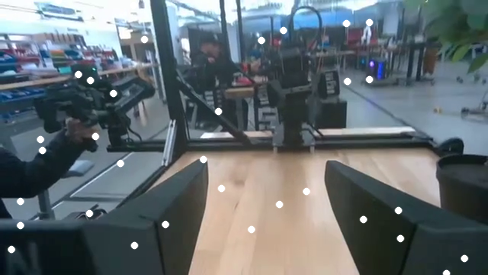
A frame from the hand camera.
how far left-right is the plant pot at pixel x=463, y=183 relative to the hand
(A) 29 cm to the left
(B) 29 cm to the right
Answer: B
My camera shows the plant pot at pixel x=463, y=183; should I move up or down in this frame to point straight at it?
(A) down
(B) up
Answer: A
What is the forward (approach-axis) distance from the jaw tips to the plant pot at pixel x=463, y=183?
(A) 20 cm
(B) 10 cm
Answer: A
